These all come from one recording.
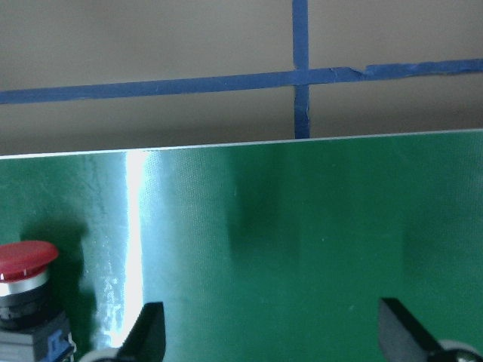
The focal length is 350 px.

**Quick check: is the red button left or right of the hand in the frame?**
Left

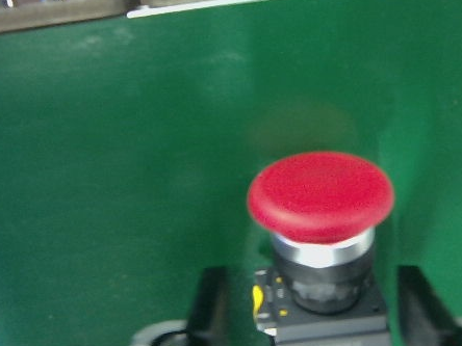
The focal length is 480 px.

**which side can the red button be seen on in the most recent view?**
Right

